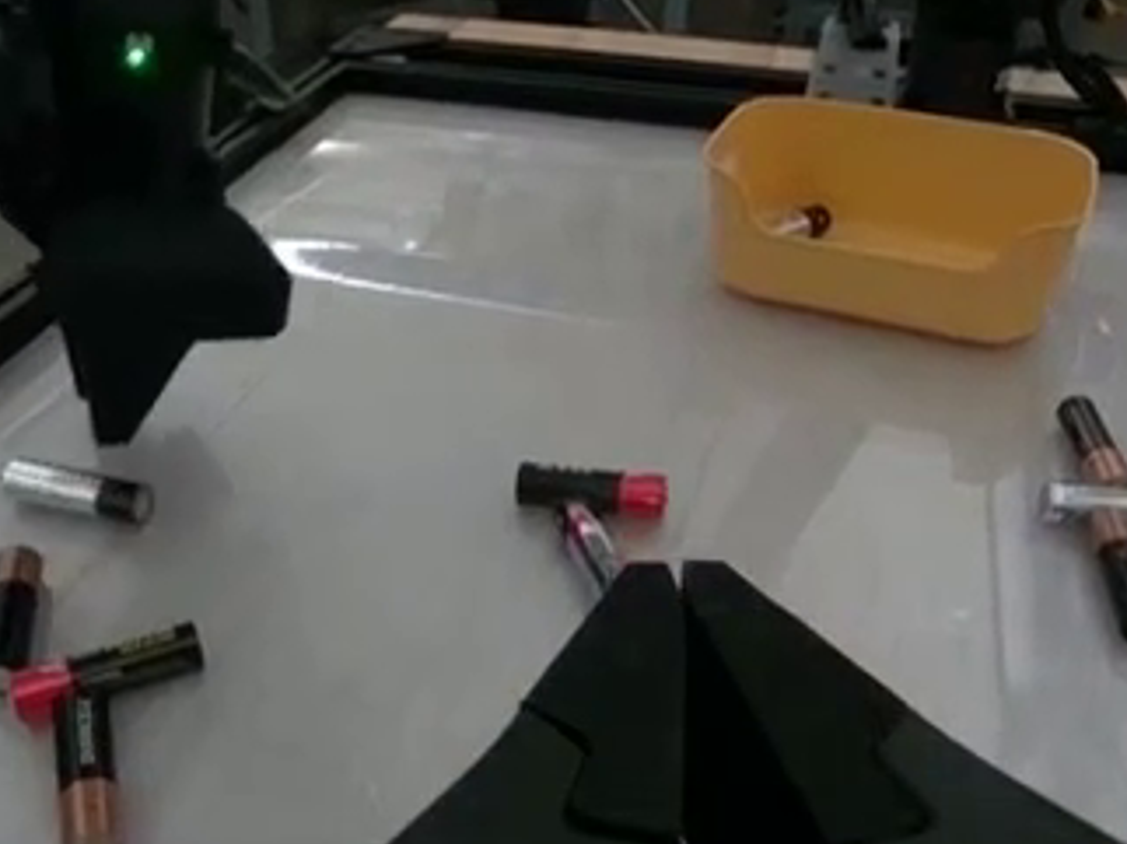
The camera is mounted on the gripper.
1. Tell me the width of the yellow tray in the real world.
14.5 cm
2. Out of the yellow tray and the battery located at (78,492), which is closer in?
the battery
